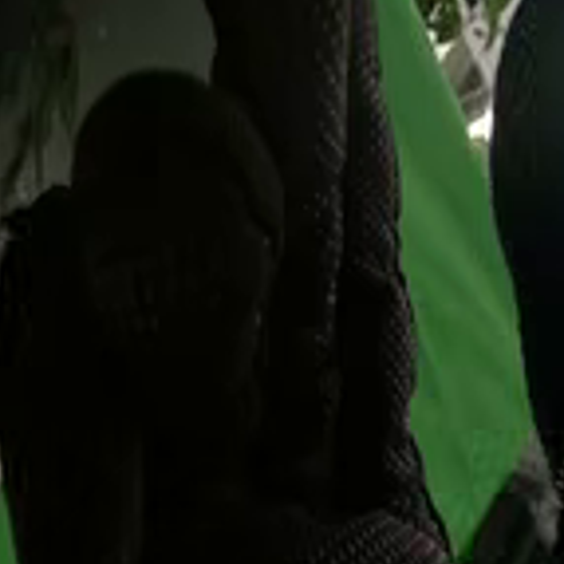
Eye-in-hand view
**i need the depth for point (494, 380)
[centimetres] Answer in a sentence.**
Relative to the camera, point (494, 380) sits at a depth of 152.8 cm.

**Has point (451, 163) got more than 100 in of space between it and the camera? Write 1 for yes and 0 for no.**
0

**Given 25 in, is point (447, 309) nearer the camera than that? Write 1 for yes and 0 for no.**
0

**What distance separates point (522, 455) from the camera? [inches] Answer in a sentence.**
The distance between the lens and point (522, 455) is 67.2 in.

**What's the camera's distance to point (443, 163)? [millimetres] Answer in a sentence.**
Looking through the camera, point (443, 163) is about 1482 mm away.

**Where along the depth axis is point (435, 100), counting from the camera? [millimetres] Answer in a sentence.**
Along the camera's viewing axis, point (435, 100) is 1477 mm out.

